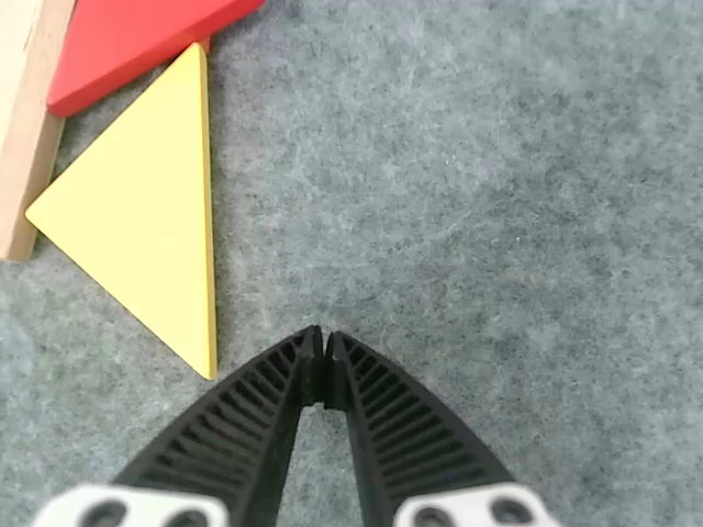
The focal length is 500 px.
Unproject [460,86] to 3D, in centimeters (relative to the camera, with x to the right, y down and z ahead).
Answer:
(3.4, -5.1, 14.9)

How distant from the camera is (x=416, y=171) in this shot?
0.146 meters

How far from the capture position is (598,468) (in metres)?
0.135

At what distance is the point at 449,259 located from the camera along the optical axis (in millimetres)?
143

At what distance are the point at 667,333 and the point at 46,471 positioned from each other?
17.5 cm

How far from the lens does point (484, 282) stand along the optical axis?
0.142 metres

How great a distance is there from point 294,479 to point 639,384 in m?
0.098

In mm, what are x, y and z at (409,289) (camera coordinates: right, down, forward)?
(18, 9, 141)

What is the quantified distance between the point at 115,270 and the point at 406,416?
0.289 ft

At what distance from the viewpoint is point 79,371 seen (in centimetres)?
13.9

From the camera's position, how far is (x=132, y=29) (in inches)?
5.66

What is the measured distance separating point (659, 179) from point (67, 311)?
0.173m

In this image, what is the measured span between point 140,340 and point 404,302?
7.5cm

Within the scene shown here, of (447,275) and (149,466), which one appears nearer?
(149,466)

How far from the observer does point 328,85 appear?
0.150 m

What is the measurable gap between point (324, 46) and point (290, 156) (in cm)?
3.6

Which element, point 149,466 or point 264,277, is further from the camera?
point 264,277

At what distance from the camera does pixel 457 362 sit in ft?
0.456

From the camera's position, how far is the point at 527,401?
13.8 cm

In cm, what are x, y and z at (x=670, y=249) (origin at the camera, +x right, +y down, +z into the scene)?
(9.2, -0.2, 14.2)

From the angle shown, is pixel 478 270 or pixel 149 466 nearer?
pixel 149 466
